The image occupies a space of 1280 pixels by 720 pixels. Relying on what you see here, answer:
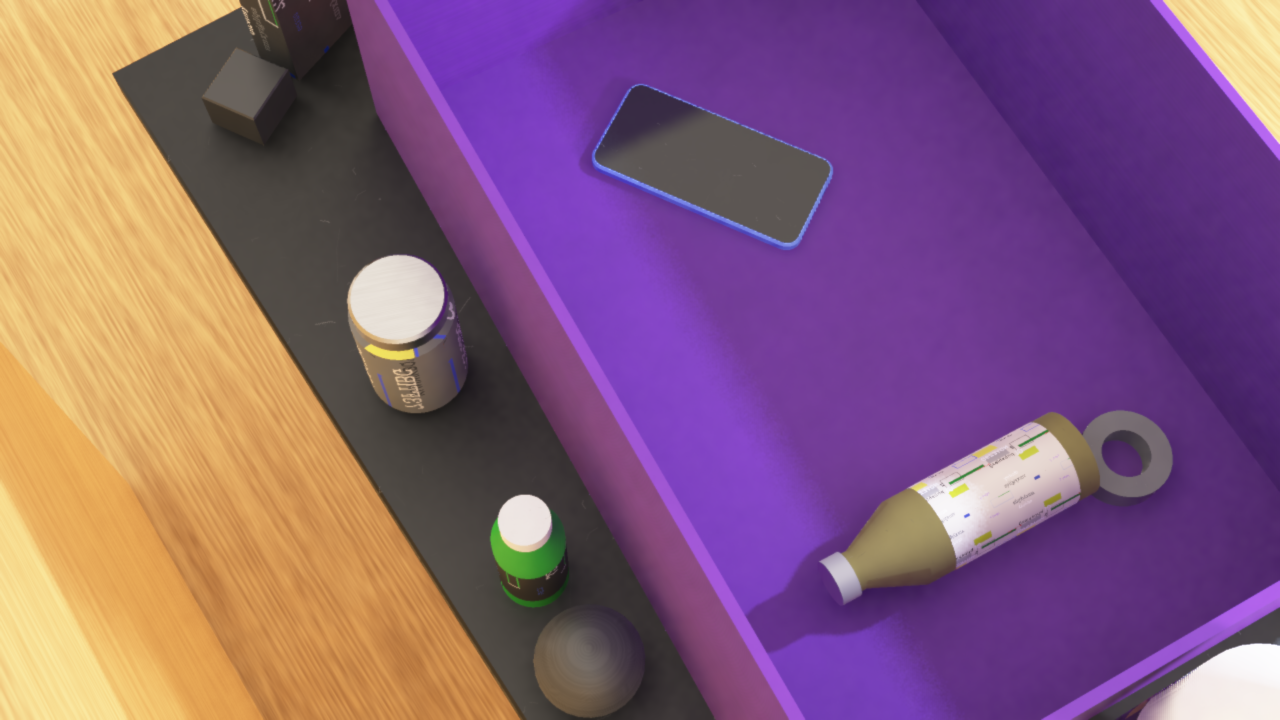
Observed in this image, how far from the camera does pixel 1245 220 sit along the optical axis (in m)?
0.912

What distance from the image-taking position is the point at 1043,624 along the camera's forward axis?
0.975m

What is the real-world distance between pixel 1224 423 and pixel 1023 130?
0.245m

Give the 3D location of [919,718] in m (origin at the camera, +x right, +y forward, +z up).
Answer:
(0.170, 0.951, -0.219)

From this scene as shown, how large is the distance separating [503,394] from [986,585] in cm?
33.5

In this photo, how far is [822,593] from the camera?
98.1cm

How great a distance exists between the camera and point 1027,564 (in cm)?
99.0

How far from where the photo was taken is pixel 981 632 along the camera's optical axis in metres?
0.973

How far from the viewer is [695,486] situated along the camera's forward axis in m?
1.008

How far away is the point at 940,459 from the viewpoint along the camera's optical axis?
1018 mm

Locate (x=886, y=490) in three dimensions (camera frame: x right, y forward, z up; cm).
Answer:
(15.9, 100.9, -8.4)

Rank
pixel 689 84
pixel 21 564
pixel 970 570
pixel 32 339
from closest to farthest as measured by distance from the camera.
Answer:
pixel 21 564, pixel 970 570, pixel 689 84, pixel 32 339

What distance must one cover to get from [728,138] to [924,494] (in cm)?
30.3

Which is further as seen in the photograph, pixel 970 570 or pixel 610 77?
pixel 610 77

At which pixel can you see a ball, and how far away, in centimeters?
(589,660), 90.0 centimeters

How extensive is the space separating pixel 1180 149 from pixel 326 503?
3.385 ft

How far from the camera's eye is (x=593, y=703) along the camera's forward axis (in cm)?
90.6

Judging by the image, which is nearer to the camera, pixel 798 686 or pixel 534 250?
pixel 798 686
